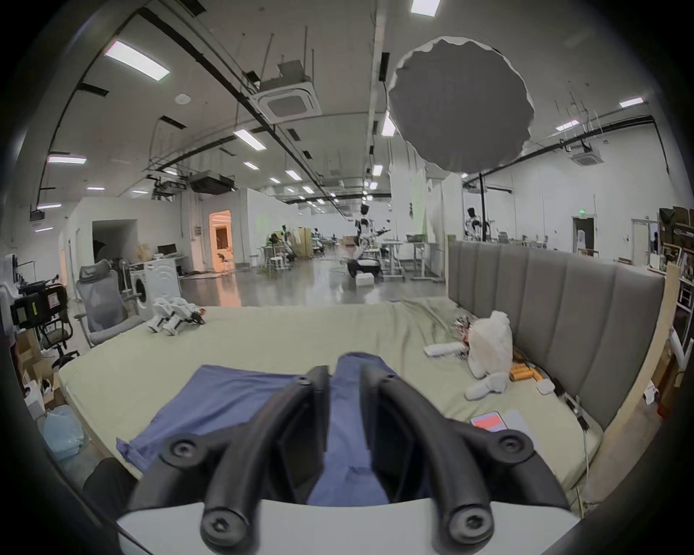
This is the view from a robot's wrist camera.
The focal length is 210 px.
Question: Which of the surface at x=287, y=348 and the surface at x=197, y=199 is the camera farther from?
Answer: The surface at x=197, y=199.

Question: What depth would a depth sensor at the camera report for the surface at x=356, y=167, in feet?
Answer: 26.2 ft.

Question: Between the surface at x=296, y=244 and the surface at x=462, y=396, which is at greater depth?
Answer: The surface at x=296, y=244.

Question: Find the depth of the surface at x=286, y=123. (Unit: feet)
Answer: 18.8 ft.

